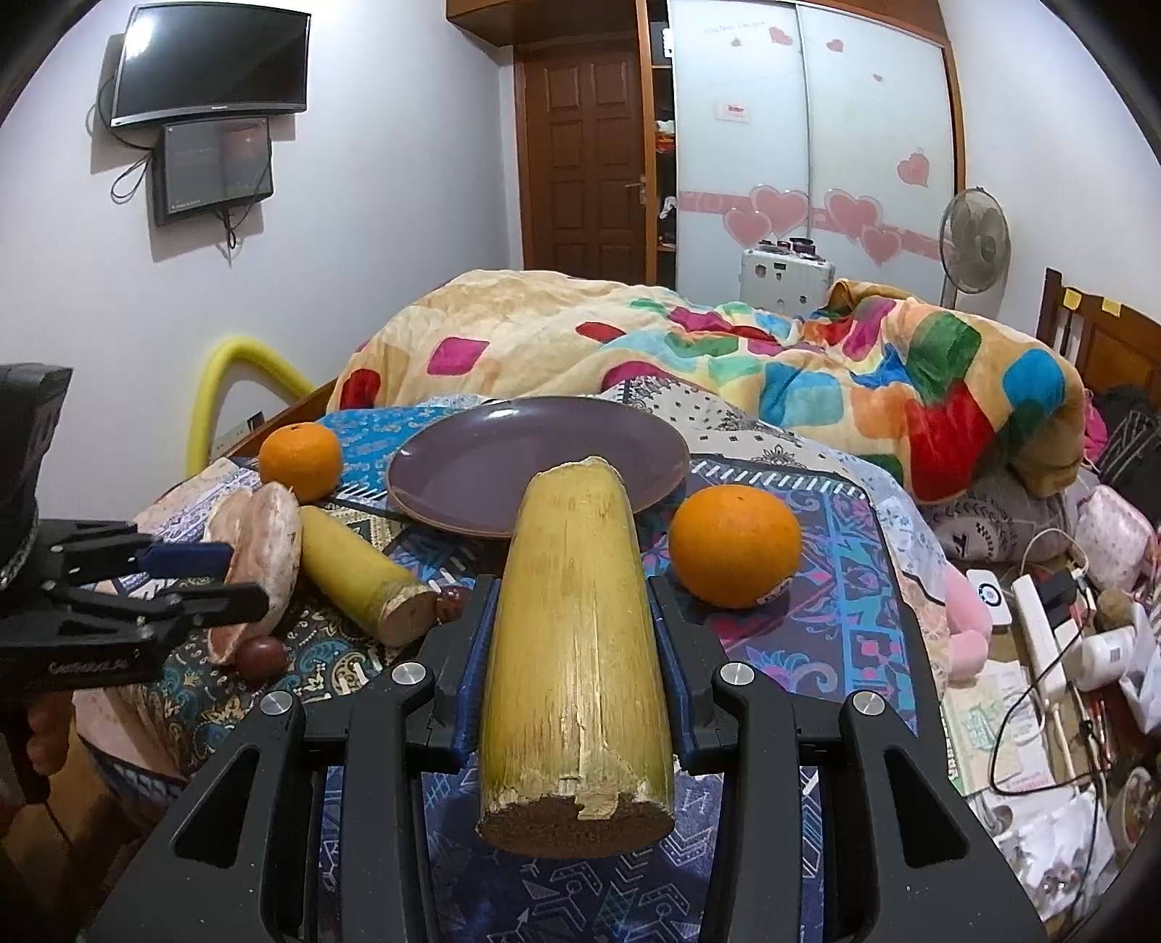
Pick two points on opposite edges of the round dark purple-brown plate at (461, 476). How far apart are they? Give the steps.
True size ≈ 19.1 cm
Opposite edges: (389, 491), (680, 434)
Apparent size = √((680 - 389)² + (491 - 434)²) = 297 px
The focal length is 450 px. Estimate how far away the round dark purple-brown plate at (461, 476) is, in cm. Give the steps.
Depth = focal length · true size / apparent size = 450 · 19.1 / 297 = 28.9 cm
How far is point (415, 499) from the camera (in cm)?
25.3
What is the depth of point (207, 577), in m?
0.169
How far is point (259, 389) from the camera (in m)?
1.152
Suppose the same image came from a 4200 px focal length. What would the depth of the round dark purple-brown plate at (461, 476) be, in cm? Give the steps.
Depth = focal length · true size / apparent size = 4200 · 19.1 / 297 = 270.1 cm
